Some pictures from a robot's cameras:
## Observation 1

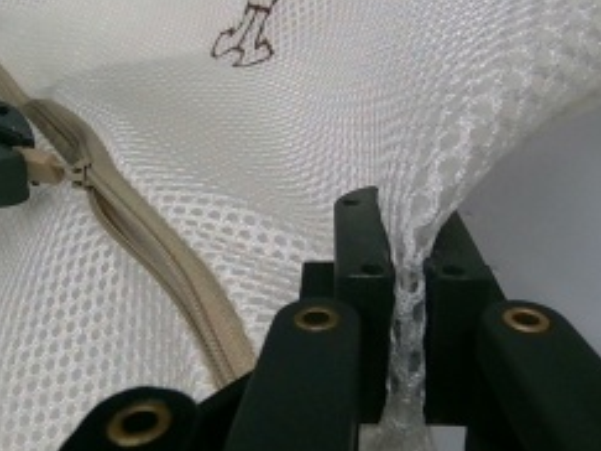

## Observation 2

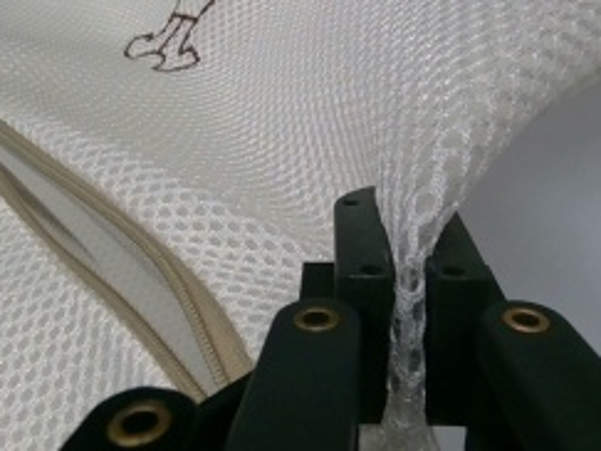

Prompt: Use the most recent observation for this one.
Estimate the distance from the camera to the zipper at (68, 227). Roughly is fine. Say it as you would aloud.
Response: Seventeen centimetres.

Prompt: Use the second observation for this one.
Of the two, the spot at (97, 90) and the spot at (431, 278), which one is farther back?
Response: The spot at (97, 90).

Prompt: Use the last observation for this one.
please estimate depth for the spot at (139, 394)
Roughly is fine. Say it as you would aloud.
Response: Six centimetres.

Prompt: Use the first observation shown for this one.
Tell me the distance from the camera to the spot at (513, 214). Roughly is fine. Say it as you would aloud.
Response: Seventeen centimetres.

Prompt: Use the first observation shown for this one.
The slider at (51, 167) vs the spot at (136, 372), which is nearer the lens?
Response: The spot at (136, 372).

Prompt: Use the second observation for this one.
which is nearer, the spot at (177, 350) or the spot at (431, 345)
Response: The spot at (431, 345).

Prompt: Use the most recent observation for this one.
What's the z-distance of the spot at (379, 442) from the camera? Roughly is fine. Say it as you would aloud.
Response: Nine centimetres.

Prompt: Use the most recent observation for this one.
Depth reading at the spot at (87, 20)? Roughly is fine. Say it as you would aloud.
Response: Twenty-six centimetres.

